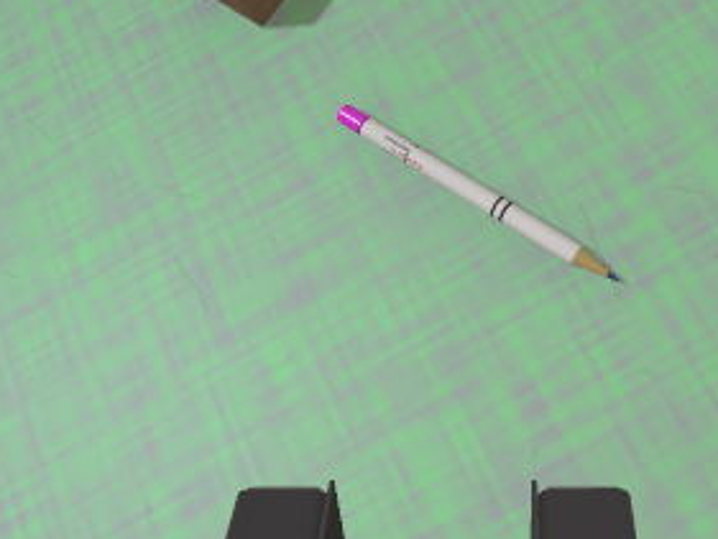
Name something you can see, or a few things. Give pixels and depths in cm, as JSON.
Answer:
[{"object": "pen", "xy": [471, 190], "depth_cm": 28.7}]

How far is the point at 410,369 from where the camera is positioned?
28.6 centimetres

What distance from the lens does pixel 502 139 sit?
0.296 meters

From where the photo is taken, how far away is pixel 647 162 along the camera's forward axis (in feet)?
0.914

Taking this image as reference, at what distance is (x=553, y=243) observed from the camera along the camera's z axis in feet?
0.901

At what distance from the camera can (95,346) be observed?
0.322m

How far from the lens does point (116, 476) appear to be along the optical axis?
30.7 cm

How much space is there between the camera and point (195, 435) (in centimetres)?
30.3

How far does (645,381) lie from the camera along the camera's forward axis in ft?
0.861
